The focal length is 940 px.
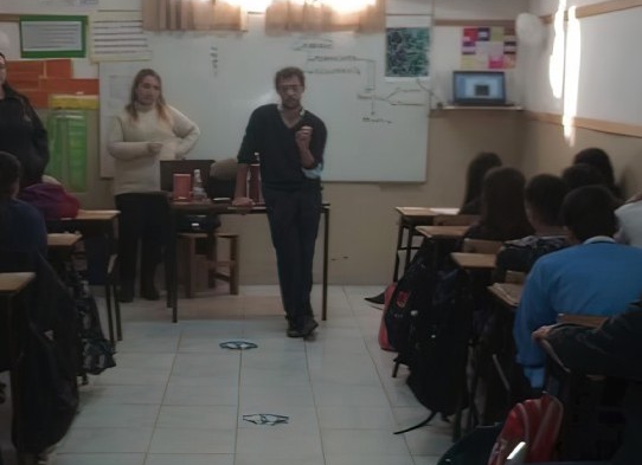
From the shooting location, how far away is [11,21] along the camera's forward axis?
6.53 metres

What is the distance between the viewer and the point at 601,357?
222 centimetres

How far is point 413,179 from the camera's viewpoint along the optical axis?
22.9 ft

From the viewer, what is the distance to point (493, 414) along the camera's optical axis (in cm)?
365

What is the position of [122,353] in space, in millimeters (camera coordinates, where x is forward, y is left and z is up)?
(5140, 1098, -669)

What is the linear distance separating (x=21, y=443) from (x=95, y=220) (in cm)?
174

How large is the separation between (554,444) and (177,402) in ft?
7.45

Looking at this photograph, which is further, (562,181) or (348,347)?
(348,347)

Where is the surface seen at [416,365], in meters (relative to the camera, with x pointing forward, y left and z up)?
(4.11, -0.41, -0.58)

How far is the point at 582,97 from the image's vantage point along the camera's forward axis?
5671 mm

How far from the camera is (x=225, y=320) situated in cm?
593

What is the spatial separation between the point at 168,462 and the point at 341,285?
3.56 metres

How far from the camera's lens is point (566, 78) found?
596cm

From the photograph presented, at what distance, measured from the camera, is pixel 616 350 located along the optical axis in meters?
2.18

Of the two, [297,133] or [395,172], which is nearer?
[297,133]

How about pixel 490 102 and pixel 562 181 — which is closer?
pixel 562 181

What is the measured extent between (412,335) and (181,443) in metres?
1.12

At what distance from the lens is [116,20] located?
6615 mm

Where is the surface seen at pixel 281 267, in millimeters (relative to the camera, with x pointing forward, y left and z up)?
(5517, 234, -209)

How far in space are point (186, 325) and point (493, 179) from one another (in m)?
2.48

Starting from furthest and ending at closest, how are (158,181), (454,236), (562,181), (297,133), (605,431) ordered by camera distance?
(158,181)
(297,133)
(454,236)
(562,181)
(605,431)

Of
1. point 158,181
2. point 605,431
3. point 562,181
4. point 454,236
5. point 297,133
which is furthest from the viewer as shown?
point 158,181

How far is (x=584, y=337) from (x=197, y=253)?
15.3ft
